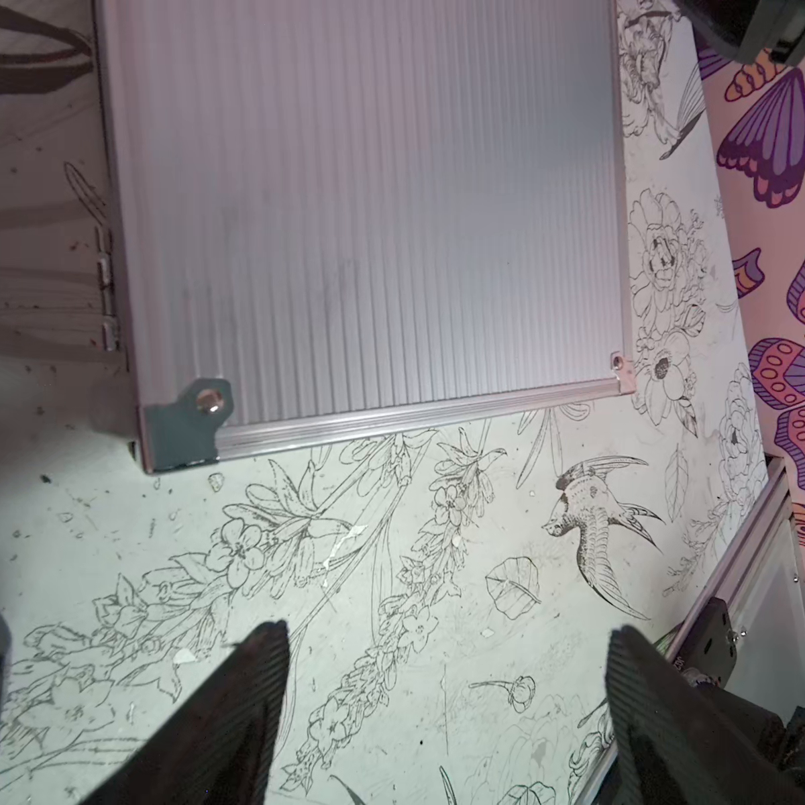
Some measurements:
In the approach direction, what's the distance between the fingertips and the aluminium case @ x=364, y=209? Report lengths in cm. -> 8.0 cm forward.
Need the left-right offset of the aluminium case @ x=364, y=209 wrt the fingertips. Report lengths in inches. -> I'd say 1.0 in to the left.
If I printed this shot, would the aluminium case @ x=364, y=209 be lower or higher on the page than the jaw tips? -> The aluminium case @ x=364, y=209 is higher in the shot.
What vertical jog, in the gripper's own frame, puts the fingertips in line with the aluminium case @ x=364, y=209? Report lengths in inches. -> Shift 2.9 in up.
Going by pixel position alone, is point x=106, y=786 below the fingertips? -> Yes.
